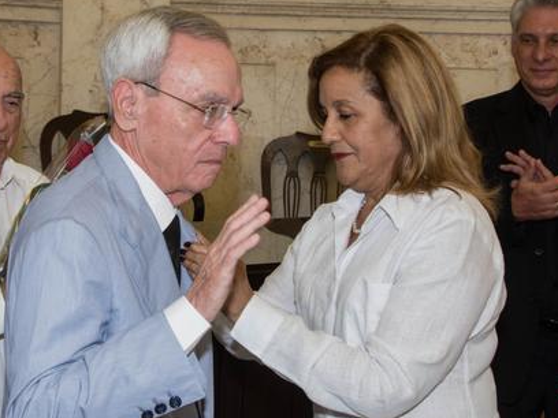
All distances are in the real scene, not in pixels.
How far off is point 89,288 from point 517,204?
6.66 ft

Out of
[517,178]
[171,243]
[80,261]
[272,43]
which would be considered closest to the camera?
[80,261]

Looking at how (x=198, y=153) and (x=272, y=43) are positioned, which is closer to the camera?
(x=198, y=153)

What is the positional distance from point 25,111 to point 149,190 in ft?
14.3

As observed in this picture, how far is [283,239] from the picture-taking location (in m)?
4.84

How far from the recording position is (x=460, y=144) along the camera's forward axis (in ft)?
8.12

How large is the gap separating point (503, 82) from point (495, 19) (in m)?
0.39

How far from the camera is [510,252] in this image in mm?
3536

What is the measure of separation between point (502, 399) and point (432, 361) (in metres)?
1.35

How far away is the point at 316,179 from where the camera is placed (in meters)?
6.15

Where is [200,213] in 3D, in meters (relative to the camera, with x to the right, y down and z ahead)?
(-0.38, 0.02, 5.02)

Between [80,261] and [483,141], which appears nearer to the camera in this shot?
[80,261]

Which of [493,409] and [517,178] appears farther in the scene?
[517,178]

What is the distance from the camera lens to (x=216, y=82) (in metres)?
1.96

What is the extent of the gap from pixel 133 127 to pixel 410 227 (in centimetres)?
68

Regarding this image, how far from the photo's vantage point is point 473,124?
3812 millimetres

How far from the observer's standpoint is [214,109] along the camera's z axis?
198 centimetres

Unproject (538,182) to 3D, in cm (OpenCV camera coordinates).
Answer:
(85, -9, 350)

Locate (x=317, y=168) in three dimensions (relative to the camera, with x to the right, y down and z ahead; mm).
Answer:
(230, -238, 6241)

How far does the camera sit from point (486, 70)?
6.53 meters

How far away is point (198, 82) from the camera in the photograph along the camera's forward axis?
1952 mm

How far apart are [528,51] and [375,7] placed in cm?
278

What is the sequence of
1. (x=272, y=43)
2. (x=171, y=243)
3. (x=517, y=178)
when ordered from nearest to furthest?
(x=171, y=243) < (x=517, y=178) < (x=272, y=43)
